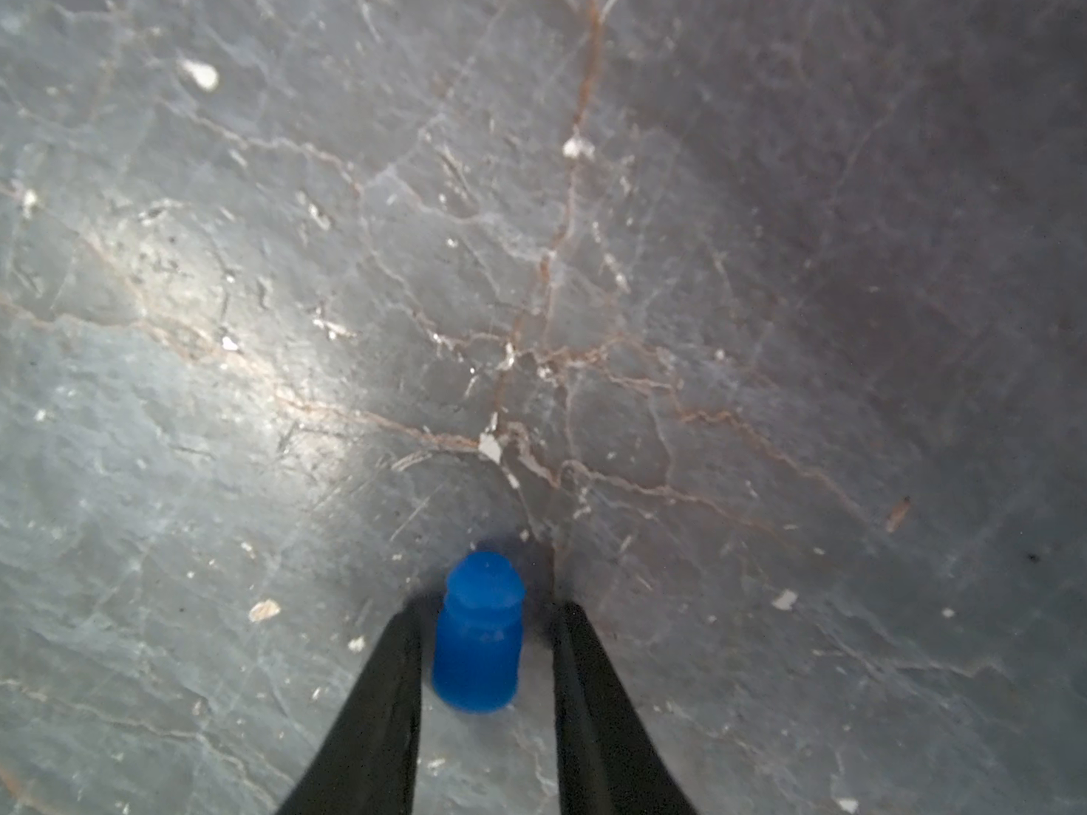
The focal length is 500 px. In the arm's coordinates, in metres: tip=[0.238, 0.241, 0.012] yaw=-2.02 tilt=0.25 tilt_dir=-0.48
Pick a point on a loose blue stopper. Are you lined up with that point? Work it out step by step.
Loose blue stopper: at (476, 645)
Where the gripper would land: (483, 653)
Offset right in the image ≈ -0.002 m
Offset up in the image ≈ 0.006 m
Image right, in the arm's axes = (cos(yaw), sin(yaw)) = (cos(-2.02), sin(-2.02)) = (-0.434, -0.901)
Image up, in the arm's axes = (-sin(yaw), cos(yaw)) = (0.901, -0.434)
Move = offset right · image right + offset up · image up = -0.002 · (-0.434, -0.901) + 0.006 · (0.901, -0.434) = (0.006, -0.001) m
Target = tip + move = (0.238, 0.241) + (0.006, -0.001) = (0.244, 0.240) m
Distance to move = √(0.006² + (-0.001)²) = 0.006 m
Lined up (within 0.02 m)? 0.006 < 0.02, so yes
